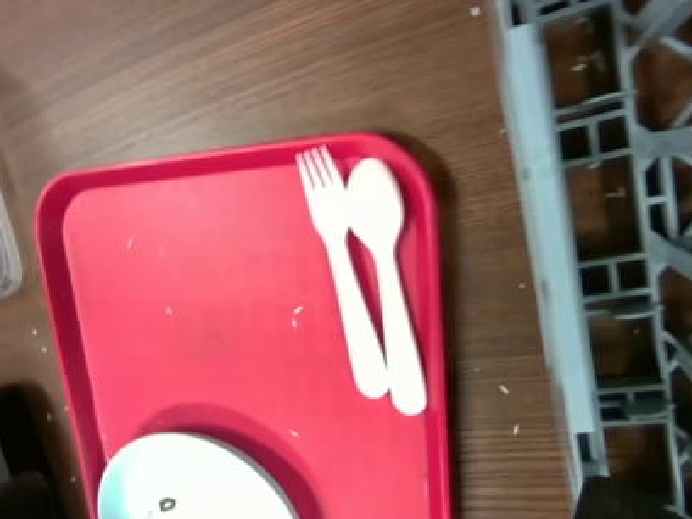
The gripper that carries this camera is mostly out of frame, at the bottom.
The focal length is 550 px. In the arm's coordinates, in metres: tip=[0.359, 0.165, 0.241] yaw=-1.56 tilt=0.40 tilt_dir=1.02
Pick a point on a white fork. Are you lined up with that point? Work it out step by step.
White fork: at (321, 178)
Where the gripper would land: (456, 272)
Error right in the picture ~ -0.081 m
Error up in the picture ~ 0.053 m
Picture right, in the arm's axes = (cos(yaw), sin(yaw)) = (cos(-1.56), sin(-1.56)) = (0.011, -1.000)
Picture up, in the arm's axes = (-sin(yaw), cos(yaw)) = (1.000, 0.011)
Move = error right * picture right + error up * picture up = -0.081 * (0.011, -1.000) + 0.053 * (1.000, 0.011) = (0.052, 0.082) m
New position = tip + move = (0.359, 0.165) + (0.052, 0.082) = (0.411, 0.247) m
Distance to move = sqrt(0.052**2 + 0.082**2) = 0.097 m
Lined up (within 0.02 m)? 0.097 >= 0.02, so no
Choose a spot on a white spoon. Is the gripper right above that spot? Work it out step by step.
White spoon: at (377, 212)
Where the gripper would land: (456, 272)
Error right in the picture ~ -0.047 m
Error up in the picture ~ 0.034 m
Picture right, in the arm's axes = (cos(yaw), sin(yaw)) = (cos(-1.56), sin(-1.56)) = (0.011, -1.000)
Picture up, in the arm's axes = (-sin(yaw), cos(yaw)) = (1.000, 0.011)
Move = error right * picture right + error up * picture up = -0.047 * (0.011, -1.000) + 0.034 * (1.000, 0.011) = (0.033, 0.047) m
New position = tip + move = (0.359, 0.165) + (0.033, 0.047) = (0.392, 0.212) m
Distance to move = sqrt(0.033**2 + 0.047**2) = 0.057 m
Lined up (within 0.02 m)? 0.057 >= 0.02, so no
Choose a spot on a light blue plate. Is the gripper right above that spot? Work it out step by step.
Light blue plate: at (185, 485)
Where the gripper would land: (456, 272)
Error right in the picture ~ -0.192 m
Error up in the picture ~ -0.179 m
Picture right, in the arm's axes = (cos(yaw), sin(yaw)) = (cos(-1.56), sin(-1.56)) = (0.011, -1.000)
Picture up, in the arm's axes = (-sin(yaw), cos(yaw)) = (1.000, 0.011)
Move = error right * picture right + error up * picture up = -0.192 * (0.011, -1.000) + (-0.179) * (1.000, 0.011) = (-0.181, 0.190) m
New position = tip + move = (0.359, 0.165) + (-0.181, 0.190) = (0.178, 0.355) m
Distance to move = sqrt((-0.181)**2 + 0.190**2) = 0.262 m
Lined up (within 0.02 m)? 0.262 >= 0.02, so no
